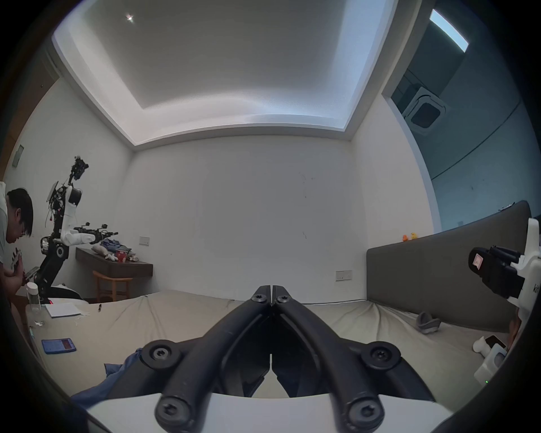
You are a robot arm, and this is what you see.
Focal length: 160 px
Input: how far away is the point at (x=157, y=120) from the point at (x=377, y=157)
a) 2.81m
b) 5.70m
Output: a
Input: Tell me the distance between the camera and the point at (x=157, y=120).
a) 0.84m
b) 0.43m
c) 1.67m
Output: c
Input: Please tell me the depth of the point at (x=175, y=256) as seen from the camera.
a) 1.45m
b) 0.76m
Output: a
Input: I'd like the distance from the camera to the point at (x=348, y=306).
a) 1.12m
b) 2.16m
c) 0.58m
Output: a
Input: How much extra distance from the camera does the point at (x=377, y=157) have compared with the point at (x=354, y=328)?
a) 0.55m
b) 0.25m
Output: a
Input: Can you tell how far the point at (x=354, y=132) is from the camera?
a) 0.74m
b) 1.59m
Output: b
Input: distance between the point at (x=348, y=306) and the point at (x=175, y=256)?
a) 1.71m
b) 0.97m
Output: a
